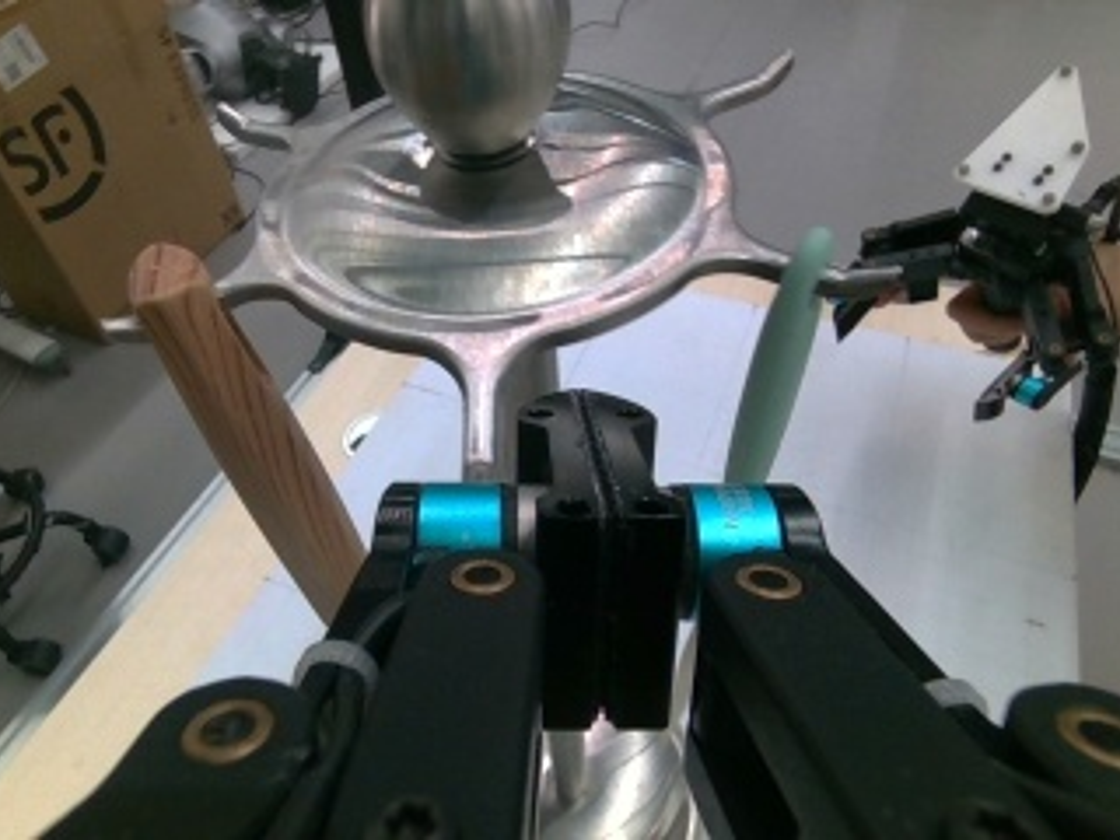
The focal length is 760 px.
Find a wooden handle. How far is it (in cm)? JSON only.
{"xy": [243, 435], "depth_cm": 13.8}
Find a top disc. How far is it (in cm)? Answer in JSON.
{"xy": [498, 225], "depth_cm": 12.4}
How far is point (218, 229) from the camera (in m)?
1.906
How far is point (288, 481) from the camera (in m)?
0.151
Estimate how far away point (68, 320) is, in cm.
168.1
